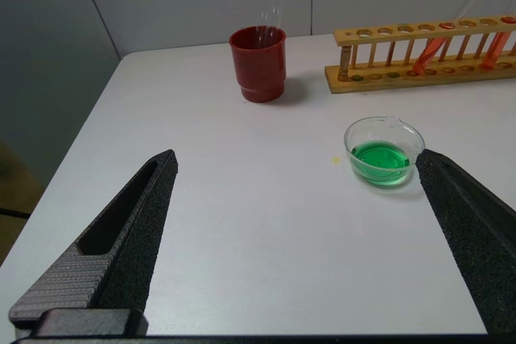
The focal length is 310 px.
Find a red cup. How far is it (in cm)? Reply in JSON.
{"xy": [258, 61], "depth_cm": 43.0}
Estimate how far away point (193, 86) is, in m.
0.519
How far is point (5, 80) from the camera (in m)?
0.696
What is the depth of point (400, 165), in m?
0.372
